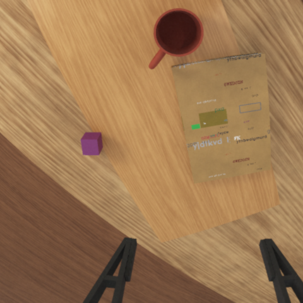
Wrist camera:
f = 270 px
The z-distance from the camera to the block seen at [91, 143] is 18.7 inches.
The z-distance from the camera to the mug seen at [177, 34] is 15.9 inches.
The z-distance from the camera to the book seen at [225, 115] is 17.6 inches.
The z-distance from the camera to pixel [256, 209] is 22.2 inches.
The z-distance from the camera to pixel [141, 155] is 20.4 inches.
